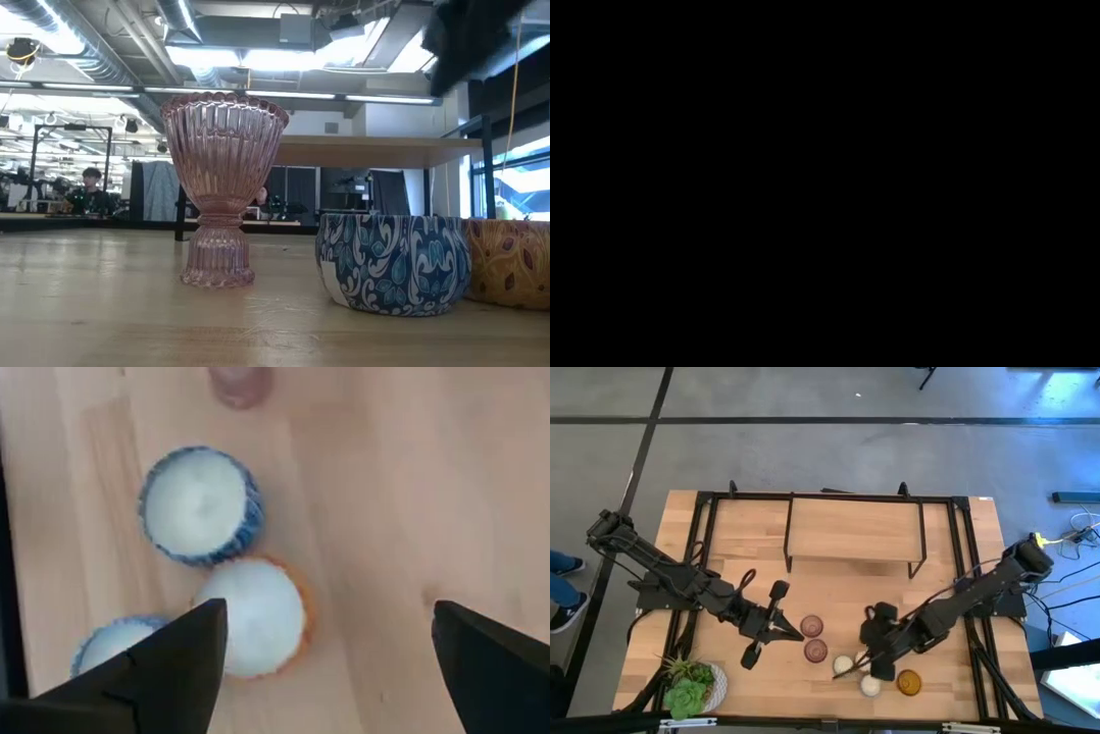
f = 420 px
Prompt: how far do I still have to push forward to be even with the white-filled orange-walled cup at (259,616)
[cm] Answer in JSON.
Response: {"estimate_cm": 7.9}

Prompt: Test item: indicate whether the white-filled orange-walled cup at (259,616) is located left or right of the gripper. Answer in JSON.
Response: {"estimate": "left"}

